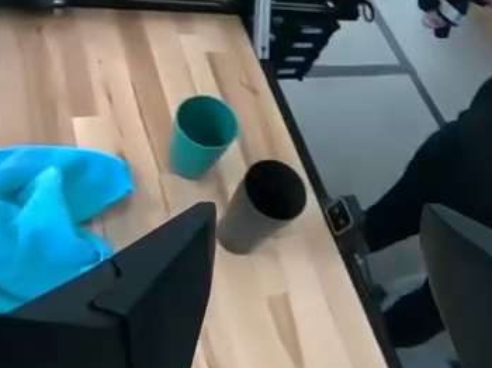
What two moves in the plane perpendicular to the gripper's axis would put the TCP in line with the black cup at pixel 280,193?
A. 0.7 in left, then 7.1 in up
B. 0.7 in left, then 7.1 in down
B.
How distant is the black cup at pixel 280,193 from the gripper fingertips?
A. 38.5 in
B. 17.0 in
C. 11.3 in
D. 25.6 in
B.
